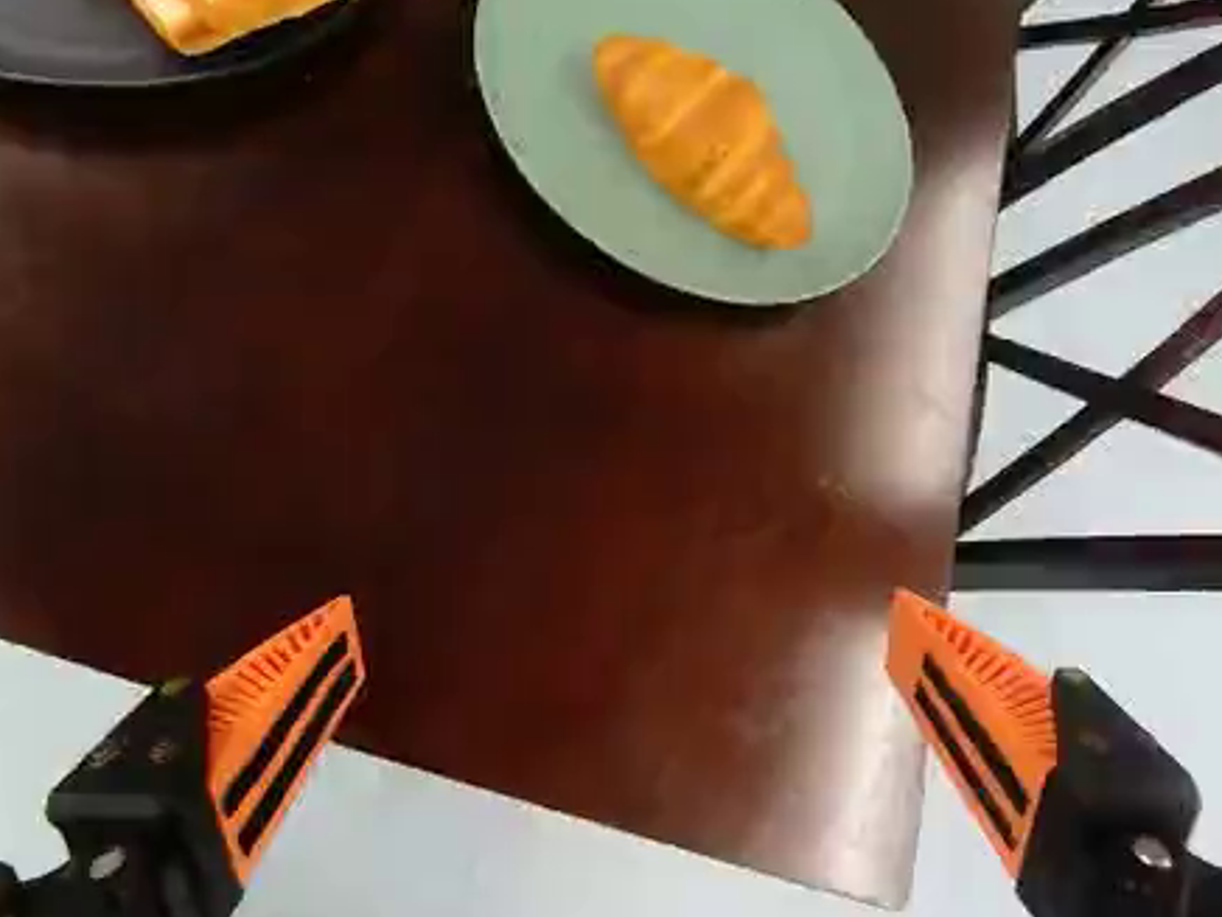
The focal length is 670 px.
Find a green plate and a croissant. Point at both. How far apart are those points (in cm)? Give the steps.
Green plate: at (536, 51), depth ~ 34.1 cm
Croissant: at (704, 141), depth ~ 32.5 cm
Gap in the image plane ~ 10.0 cm
Depth gap = 34.1 - 32.5 = 1.6 cm
Distance = sqrt(gap in the image plane**2 + depth gap**2) = sqrt(10.0**2 + 1.6**2) = 10.1 cm
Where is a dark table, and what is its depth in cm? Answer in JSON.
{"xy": [514, 486], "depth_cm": 28.6}
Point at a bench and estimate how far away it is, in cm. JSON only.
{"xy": [458, 402], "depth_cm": 28.9}
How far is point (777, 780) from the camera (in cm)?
28.6
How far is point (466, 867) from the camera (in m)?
0.875
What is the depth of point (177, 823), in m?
0.110
